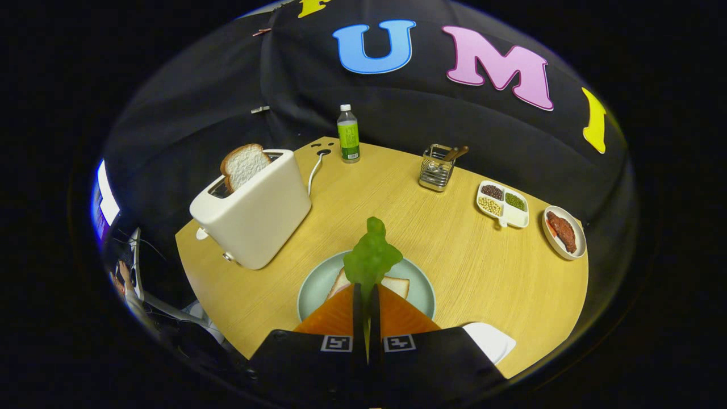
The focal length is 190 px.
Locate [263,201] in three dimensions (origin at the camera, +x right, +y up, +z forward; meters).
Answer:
(-0.170, 0.020, 0.270)

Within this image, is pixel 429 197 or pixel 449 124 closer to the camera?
pixel 429 197

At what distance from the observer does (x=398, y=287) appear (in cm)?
25.7

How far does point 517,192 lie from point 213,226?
0.726 meters

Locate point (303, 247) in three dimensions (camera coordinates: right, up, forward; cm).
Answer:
(-13.0, -8.2, 35.0)

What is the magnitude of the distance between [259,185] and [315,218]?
17.7 centimetres

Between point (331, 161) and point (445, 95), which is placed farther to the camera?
point (331, 161)

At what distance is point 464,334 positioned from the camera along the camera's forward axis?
0.194 ft

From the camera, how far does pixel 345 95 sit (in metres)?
0.616

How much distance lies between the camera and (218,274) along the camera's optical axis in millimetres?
292

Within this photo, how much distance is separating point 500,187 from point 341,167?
19.69 inches

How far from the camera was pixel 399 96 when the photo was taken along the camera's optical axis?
52.0 cm

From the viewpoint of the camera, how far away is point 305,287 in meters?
0.251

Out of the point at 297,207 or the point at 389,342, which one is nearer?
the point at 389,342

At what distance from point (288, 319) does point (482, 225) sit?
44.2cm

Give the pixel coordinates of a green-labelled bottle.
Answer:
(349, 134)

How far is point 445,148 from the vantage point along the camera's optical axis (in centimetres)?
43.8

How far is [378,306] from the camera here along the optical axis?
10.6 centimetres
